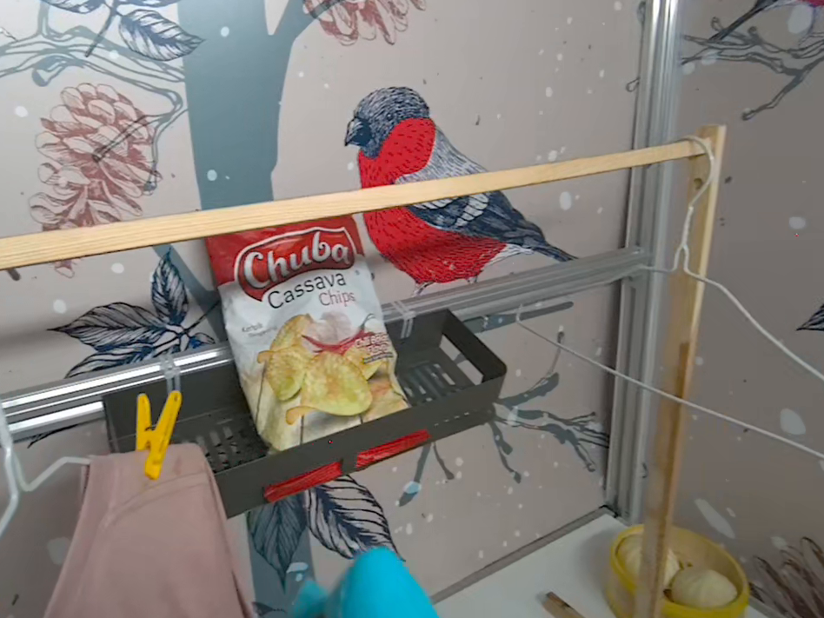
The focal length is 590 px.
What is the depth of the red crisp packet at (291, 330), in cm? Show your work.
True span ≈ 15.9 cm
Edges: (231, 348), (379, 305)
Apparent span = √((379 - 231)² + (348 - 305)²) = 154 px
Depth = focal length · true span / apparent span = 590 · 15.9 / 154 = 60.9 cm
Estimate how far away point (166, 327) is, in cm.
62.7
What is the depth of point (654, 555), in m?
0.641
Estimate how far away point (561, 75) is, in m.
0.793
